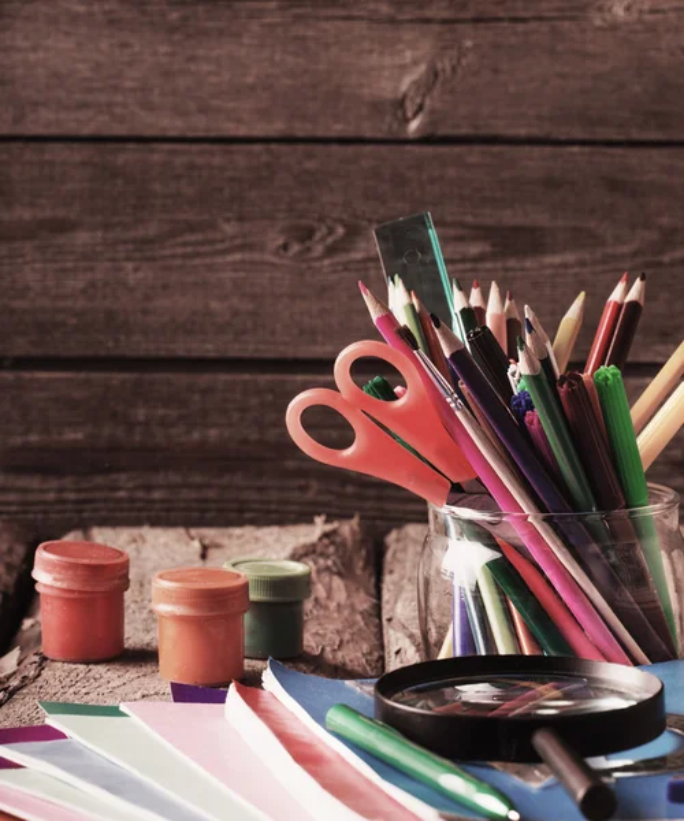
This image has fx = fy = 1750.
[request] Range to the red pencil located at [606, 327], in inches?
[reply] About 24.6 inches
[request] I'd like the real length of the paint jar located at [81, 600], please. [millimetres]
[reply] About 46 millimetres
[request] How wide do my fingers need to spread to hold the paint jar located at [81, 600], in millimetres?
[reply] About 31 millimetres
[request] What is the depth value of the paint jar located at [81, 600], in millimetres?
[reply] About 673 millimetres
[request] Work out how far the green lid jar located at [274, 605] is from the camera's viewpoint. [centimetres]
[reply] About 68.8 centimetres
